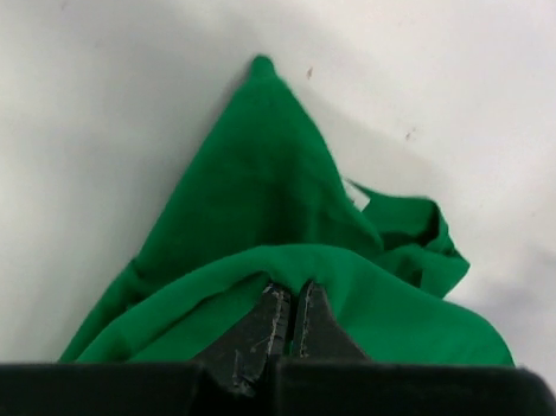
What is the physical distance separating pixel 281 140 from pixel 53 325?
129mm

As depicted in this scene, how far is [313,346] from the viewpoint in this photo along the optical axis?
8.7 cm

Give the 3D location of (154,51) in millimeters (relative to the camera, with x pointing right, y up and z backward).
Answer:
(-47, 61, -189)

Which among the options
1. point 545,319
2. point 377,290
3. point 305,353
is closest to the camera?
point 305,353

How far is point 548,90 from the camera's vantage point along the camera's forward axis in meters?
0.319

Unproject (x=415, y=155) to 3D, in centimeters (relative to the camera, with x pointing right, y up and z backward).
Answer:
(8.3, 3.1, -27.7)

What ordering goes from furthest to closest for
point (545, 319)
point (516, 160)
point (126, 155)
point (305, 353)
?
1. point (545, 319)
2. point (516, 160)
3. point (126, 155)
4. point (305, 353)

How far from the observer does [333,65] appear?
22.8 cm

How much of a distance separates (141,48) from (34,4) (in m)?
0.036

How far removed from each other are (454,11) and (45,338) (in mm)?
261

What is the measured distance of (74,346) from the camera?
207mm

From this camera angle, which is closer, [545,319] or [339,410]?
[339,410]

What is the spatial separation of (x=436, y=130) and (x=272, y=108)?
11.9 cm

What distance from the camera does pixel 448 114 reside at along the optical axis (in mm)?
278

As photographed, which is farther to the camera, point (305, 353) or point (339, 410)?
point (305, 353)

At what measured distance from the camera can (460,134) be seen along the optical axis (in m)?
0.290

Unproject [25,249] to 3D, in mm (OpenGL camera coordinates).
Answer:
(-100, -17, -191)

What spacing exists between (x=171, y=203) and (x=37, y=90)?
0.064m

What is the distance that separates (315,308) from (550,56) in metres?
0.293

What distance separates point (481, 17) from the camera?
10.39 inches

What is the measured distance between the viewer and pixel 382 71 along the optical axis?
0.244m

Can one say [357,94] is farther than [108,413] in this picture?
Yes

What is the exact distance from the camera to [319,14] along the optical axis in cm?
21.6
